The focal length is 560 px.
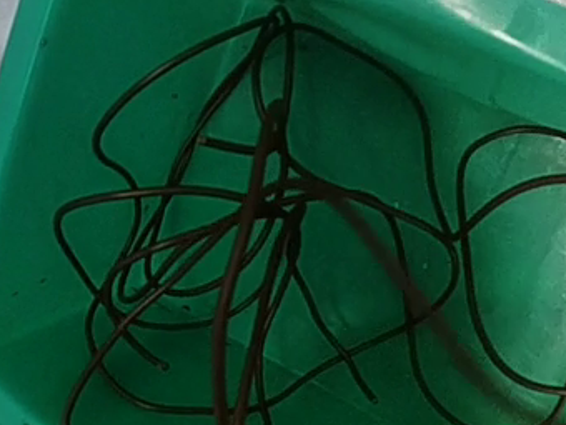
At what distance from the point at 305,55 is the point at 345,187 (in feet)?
0.13

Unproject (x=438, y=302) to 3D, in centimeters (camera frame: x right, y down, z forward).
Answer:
(4.4, 2.5, 15.2)

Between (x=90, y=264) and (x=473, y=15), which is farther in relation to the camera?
(x=90, y=264)

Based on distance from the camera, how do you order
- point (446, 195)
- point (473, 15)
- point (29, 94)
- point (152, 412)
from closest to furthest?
point (473, 15) < point (29, 94) < point (152, 412) < point (446, 195)

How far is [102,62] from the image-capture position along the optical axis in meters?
0.11

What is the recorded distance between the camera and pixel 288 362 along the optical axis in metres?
0.17

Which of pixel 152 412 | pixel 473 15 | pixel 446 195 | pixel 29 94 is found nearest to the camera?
pixel 473 15

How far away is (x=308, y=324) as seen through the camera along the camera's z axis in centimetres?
16.7

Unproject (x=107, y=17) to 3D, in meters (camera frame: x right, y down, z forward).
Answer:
(-0.036, -0.040, 0.106)

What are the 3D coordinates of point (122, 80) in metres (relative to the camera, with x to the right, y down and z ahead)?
(-0.036, -0.030, 0.121)

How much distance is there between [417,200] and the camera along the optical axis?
0.15 m

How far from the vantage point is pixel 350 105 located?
0.15m

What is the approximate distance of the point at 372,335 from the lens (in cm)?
16.0

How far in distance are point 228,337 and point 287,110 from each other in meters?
0.07

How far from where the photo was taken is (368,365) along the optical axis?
0.16 m

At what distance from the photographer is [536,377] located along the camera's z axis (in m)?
0.15

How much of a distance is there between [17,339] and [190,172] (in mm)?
70

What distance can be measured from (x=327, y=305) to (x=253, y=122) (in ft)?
0.19

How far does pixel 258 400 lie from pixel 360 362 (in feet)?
0.11

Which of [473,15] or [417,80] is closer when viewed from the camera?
[473,15]

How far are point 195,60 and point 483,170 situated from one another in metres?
0.08

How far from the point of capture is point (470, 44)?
0.08 m
